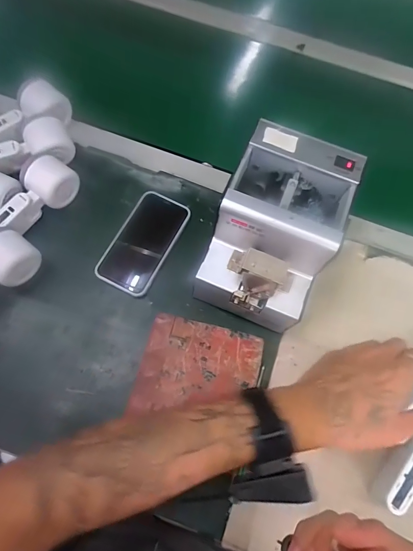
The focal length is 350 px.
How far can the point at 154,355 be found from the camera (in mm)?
390

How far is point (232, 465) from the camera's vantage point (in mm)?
289

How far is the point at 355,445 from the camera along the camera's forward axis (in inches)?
11.73

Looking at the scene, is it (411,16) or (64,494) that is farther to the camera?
(411,16)

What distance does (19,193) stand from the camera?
434 mm

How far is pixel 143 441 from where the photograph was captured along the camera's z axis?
0.281 metres

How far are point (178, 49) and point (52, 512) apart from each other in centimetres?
122.4

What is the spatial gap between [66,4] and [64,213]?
818 millimetres

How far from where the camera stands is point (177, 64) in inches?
44.45

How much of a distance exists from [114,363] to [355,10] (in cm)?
155.3

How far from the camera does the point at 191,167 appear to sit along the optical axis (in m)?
0.533

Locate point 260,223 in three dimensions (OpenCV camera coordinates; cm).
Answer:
(5.3, -5.1, 35.1)

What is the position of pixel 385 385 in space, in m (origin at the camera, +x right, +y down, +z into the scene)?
(0.156, 0.096, 0.309)

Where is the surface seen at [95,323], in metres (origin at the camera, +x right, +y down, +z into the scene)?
(-0.139, 0.060, 0.437)

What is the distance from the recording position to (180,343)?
0.397m

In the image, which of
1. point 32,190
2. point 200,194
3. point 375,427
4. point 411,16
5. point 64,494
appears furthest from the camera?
point 411,16

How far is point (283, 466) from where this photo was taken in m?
0.302

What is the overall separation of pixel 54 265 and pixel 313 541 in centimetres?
39.4

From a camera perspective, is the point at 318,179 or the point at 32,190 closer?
the point at 318,179

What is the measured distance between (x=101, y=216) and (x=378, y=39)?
1385 millimetres

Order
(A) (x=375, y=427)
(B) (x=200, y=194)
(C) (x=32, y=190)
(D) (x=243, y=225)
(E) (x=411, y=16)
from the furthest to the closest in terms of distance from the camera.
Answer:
(E) (x=411, y=16), (B) (x=200, y=194), (C) (x=32, y=190), (D) (x=243, y=225), (A) (x=375, y=427)

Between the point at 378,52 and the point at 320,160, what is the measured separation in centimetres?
131.2

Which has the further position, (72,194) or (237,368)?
(72,194)
